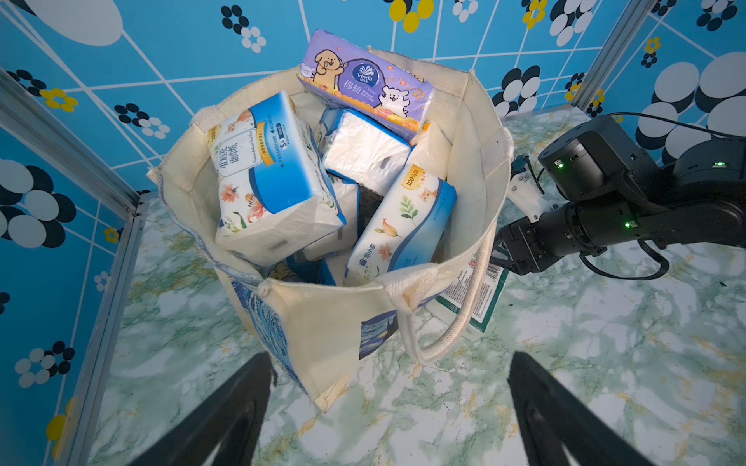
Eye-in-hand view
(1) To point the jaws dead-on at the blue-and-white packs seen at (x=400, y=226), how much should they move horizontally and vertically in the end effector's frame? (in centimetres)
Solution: right: 1.4 cm; down: 3.3 cm
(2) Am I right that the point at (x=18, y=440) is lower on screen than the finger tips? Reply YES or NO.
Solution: YES
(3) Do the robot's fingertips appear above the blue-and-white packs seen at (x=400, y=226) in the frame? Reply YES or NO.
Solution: NO
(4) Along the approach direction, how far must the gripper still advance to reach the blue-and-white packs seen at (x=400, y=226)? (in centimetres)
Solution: 16.2 cm
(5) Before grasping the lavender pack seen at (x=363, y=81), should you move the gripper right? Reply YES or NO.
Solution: NO
